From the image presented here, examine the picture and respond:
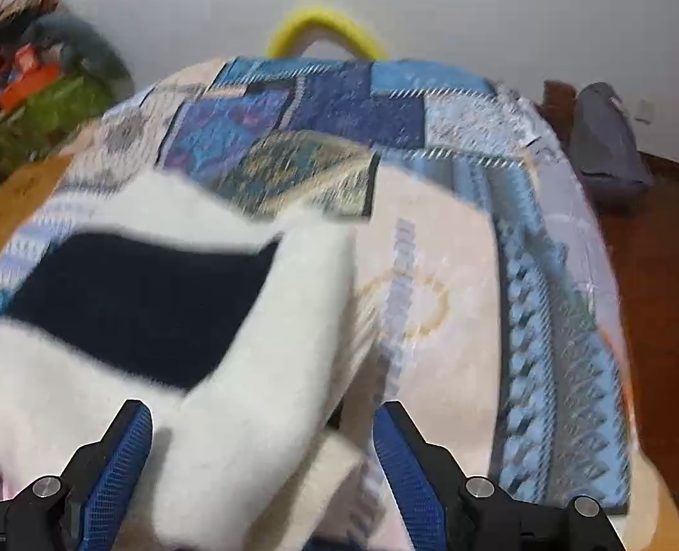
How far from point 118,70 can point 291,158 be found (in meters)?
1.571

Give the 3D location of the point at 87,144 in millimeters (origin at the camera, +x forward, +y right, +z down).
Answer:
(655, -492, -282)

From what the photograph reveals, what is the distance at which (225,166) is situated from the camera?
0.456 meters

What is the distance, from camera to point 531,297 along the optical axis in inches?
9.04

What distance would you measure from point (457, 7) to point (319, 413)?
1410mm

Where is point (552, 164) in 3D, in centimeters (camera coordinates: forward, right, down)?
(46.7, 29.4, -15.2)

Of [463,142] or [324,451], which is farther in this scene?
[463,142]

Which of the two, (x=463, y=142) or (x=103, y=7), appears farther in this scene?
(x=103, y=7)

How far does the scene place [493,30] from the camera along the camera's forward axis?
3.621ft

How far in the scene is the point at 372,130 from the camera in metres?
0.516

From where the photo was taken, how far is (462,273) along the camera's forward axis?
0.249m

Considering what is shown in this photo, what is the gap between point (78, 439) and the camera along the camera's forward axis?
11.8 centimetres

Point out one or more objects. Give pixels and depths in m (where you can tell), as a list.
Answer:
- pale peach panel (432,298): 0.241 m
- slumped grey bag (605,143)

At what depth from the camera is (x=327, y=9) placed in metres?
1.168

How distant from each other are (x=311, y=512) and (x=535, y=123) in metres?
0.650

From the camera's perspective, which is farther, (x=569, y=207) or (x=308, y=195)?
(x=569, y=207)

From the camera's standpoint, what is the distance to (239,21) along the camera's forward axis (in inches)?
48.61

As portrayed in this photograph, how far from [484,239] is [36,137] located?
169.8 cm
